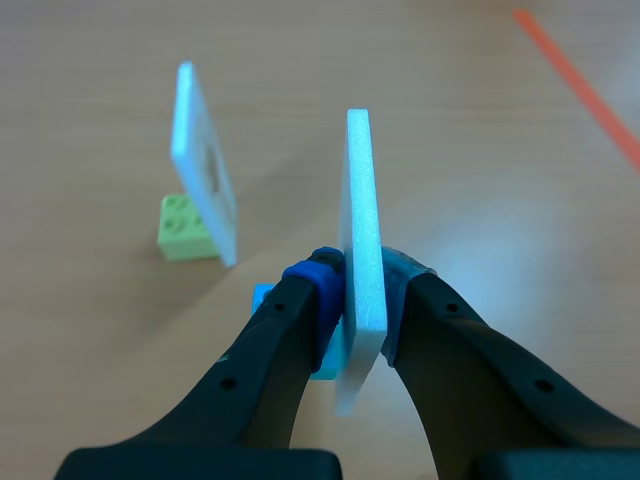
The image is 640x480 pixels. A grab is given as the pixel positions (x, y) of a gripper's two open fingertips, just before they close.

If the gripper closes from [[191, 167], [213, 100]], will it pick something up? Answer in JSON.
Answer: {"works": false, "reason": "finger_hits_object"}

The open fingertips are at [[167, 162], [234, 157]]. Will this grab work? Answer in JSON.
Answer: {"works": true}

